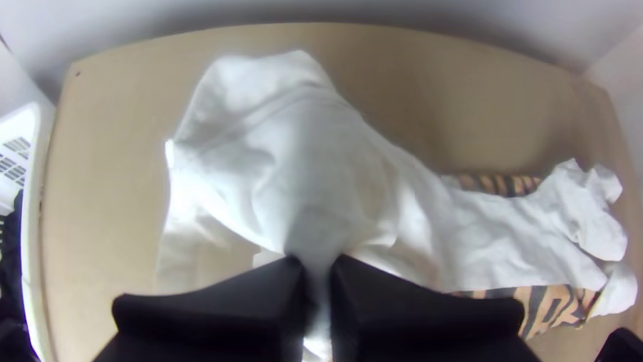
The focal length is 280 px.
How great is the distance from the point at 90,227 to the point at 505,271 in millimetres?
415

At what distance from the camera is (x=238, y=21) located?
0.49 meters

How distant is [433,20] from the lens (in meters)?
0.53

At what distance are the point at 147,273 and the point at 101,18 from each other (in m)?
0.54

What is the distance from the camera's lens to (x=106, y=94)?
0.24m

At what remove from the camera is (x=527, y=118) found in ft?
1.07

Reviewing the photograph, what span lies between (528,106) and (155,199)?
0.49 meters

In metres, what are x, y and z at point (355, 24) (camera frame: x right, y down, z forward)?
(0.044, -0.198, 0.318)

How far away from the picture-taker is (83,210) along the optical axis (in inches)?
8.17

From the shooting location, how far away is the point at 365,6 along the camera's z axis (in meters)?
0.50

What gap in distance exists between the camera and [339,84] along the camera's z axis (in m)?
0.28

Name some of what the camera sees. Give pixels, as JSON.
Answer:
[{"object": "white basket", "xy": [31, 237]}, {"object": "t-shirt", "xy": [272, 147]}]

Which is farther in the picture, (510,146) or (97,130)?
(510,146)

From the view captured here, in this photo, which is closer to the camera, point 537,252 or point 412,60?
point 537,252

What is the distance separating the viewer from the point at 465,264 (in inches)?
9.11

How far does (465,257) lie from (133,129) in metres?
0.35

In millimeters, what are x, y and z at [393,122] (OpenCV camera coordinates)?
(74, -60, 281)

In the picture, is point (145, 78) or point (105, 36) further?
point (105, 36)
